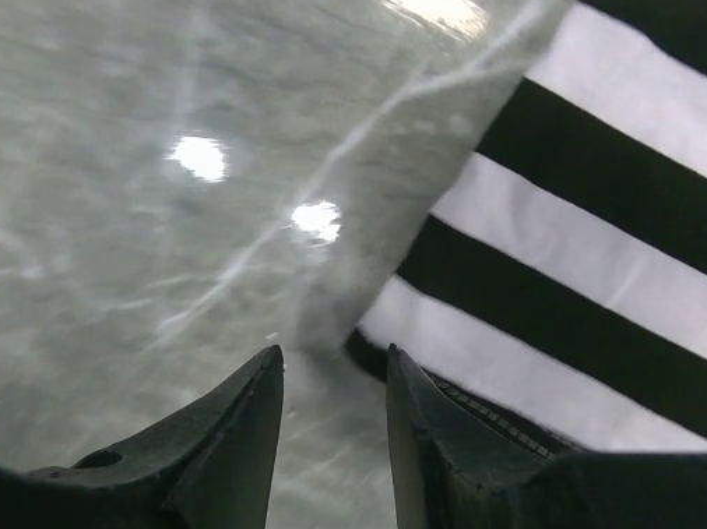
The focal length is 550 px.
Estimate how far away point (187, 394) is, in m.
0.18
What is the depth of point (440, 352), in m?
0.16
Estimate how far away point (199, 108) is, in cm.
14.8
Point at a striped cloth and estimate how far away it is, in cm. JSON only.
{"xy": [594, 282], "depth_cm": 14.5}
